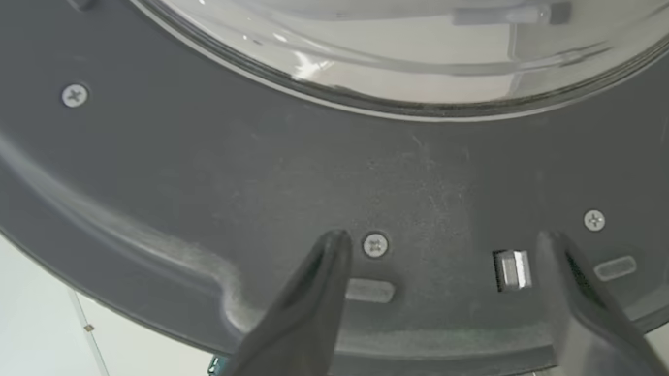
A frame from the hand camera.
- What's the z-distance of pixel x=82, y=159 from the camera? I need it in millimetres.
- 146 millimetres
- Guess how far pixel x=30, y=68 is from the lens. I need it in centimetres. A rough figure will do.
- 16 centimetres
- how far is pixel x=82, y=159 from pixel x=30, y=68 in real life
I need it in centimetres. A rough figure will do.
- 3 centimetres
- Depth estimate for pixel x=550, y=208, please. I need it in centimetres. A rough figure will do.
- 14 centimetres
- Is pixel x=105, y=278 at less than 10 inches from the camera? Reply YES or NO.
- YES
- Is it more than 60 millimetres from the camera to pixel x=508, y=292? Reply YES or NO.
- YES
